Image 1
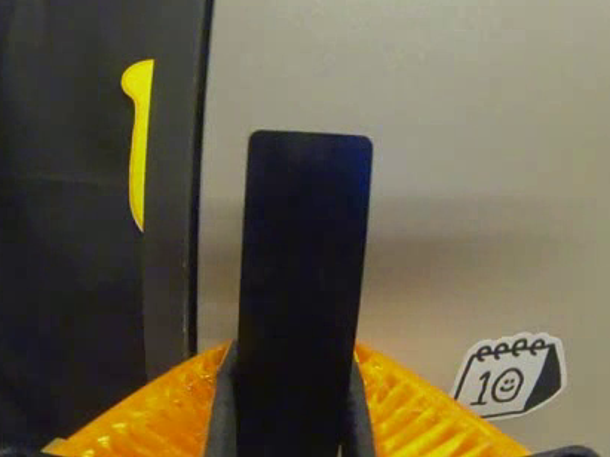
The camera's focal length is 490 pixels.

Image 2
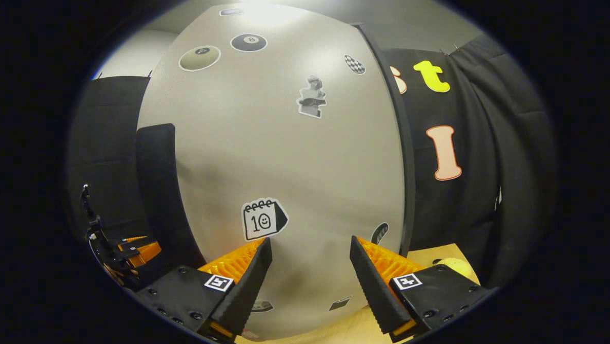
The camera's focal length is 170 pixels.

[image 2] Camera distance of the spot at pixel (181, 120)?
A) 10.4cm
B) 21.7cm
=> A
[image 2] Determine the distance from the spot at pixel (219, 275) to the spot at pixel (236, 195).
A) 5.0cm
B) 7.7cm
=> B
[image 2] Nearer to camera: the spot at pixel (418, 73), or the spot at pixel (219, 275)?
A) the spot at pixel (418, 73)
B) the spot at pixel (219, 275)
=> B
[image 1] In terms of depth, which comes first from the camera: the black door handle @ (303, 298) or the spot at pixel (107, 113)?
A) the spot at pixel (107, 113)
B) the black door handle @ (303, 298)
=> B
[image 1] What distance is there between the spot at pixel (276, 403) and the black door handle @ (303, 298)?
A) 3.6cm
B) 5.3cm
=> A
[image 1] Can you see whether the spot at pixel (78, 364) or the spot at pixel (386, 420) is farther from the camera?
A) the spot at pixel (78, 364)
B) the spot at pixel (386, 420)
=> A
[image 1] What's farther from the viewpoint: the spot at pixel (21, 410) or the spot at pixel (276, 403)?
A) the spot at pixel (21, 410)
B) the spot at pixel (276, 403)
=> A
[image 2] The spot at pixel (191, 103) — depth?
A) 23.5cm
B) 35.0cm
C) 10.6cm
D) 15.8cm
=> C
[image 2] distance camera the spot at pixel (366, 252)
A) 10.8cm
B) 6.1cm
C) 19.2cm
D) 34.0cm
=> A
